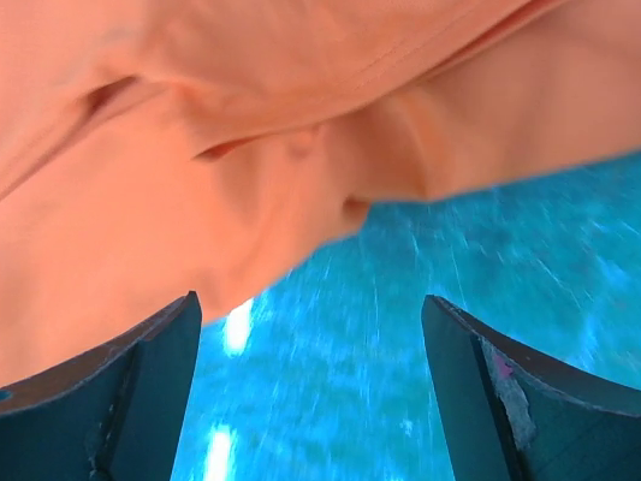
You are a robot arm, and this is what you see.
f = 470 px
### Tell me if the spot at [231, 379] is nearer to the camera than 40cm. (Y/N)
Y

